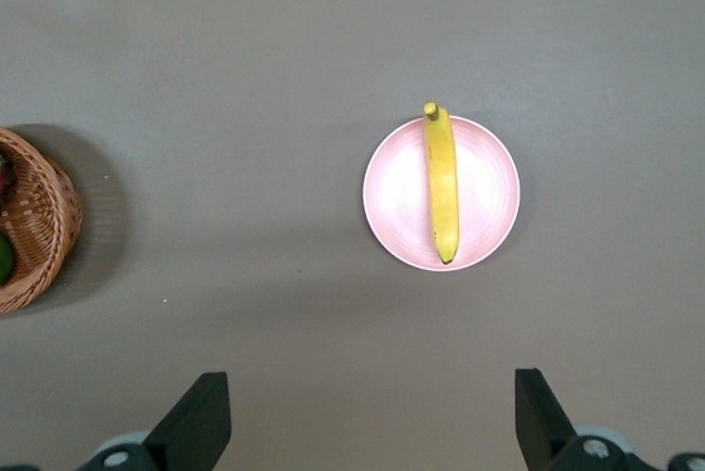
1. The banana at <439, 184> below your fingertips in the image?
No
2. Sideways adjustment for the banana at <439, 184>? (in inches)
Right 2.2 in
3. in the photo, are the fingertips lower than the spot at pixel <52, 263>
Yes
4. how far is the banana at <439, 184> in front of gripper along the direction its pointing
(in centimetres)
~42.0 cm
